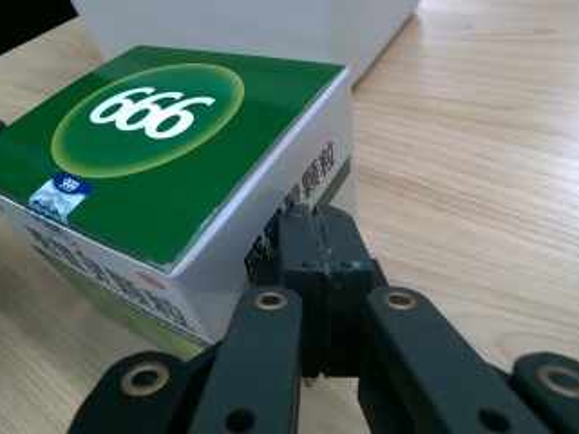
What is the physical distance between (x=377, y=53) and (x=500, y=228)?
0.149 meters

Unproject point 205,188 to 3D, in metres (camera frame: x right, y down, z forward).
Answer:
(-0.018, -0.006, 0.084)

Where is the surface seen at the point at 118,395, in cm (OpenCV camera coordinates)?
(-2.2, 2.3, 5.1)

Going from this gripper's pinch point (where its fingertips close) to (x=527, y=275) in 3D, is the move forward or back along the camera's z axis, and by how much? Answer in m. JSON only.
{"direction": "forward", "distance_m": 0.026}

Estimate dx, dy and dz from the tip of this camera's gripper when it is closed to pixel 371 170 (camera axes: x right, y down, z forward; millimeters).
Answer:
(33, -28, 76)

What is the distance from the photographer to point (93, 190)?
89mm

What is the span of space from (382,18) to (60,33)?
14.46 inches

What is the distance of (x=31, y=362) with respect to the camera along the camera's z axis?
0.478 ft

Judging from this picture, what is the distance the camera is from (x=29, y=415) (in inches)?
5.19

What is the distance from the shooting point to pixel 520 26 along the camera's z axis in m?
0.262

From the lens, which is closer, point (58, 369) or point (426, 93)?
point (58, 369)

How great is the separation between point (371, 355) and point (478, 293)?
0.269 ft

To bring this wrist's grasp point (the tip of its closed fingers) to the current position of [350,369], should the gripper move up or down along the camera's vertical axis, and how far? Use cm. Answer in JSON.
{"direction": "down", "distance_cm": 2.5}

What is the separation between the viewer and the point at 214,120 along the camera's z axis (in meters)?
0.101

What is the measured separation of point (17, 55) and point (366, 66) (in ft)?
1.209

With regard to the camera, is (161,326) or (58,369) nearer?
(161,326)

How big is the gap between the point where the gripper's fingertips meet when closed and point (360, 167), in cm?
8.9

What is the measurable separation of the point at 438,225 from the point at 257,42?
139mm

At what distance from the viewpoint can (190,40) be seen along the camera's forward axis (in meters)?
0.237

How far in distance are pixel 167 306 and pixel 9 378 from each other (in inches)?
4.32

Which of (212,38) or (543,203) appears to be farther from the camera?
(212,38)

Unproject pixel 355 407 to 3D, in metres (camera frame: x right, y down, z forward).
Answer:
(0.020, 0.057, 0.118)

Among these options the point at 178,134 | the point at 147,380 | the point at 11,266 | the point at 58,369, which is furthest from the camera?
the point at 11,266

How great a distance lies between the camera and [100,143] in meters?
0.102

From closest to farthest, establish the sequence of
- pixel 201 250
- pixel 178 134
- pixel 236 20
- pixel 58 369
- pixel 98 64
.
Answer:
pixel 201 250 < pixel 178 134 < pixel 58 369 < pixel 236 20 < pixel 98 64

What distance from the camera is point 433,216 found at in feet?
0.537

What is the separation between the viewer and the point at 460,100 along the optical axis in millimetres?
215
